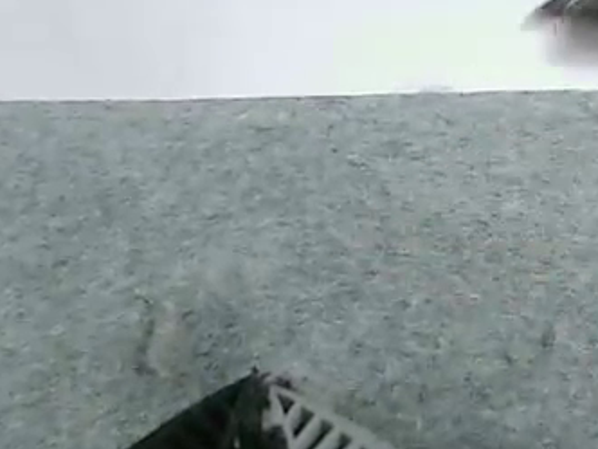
point (125, 370) distance from viewpoint:
28.9 cm
point (125, 370) to point (258, 9) straight line:
22.7 cm
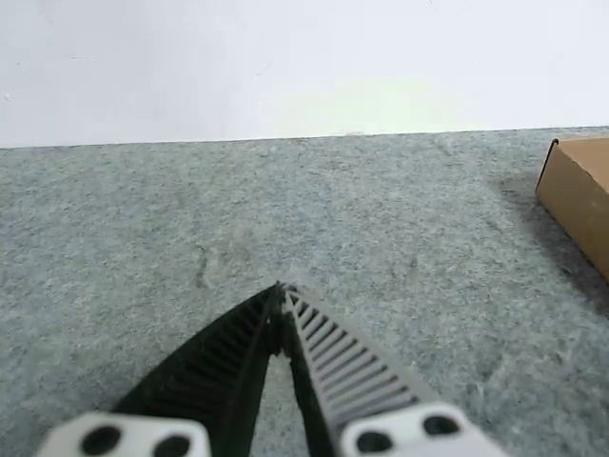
point (127, 363) distance from viewpoint:
24.3 cm
point (523, 263) to point (356, 123) straight line:
22.8 cm
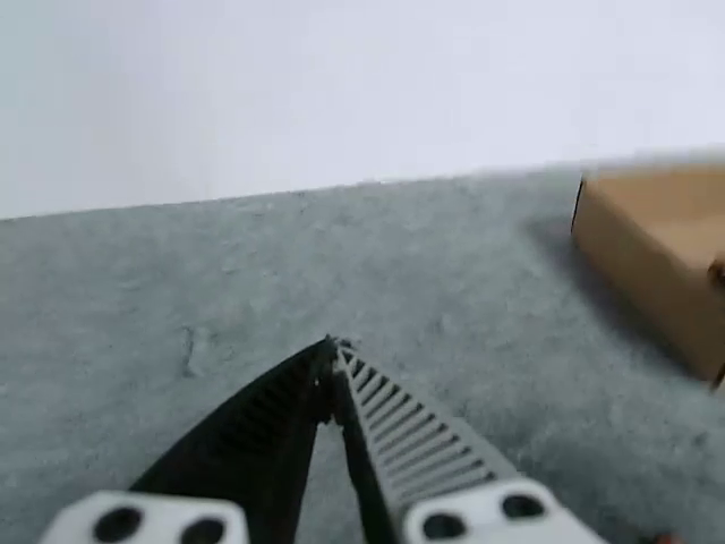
point (421, 524) distance from viewpoint:
7.1 cm
point (656, 274) to point (315, 294) straight line:
20.3 cm
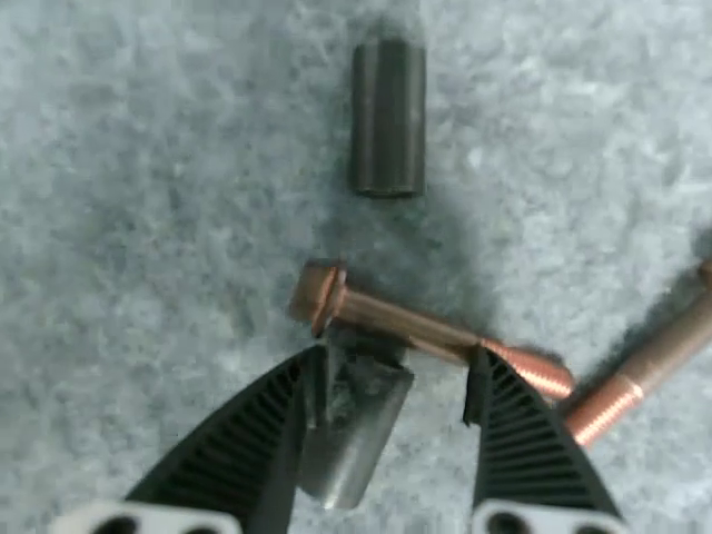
point (233, 140) distance from viewpoint:
12.2 cm
point (246, 154) to point (233, 140) straight line:
0.4 cm
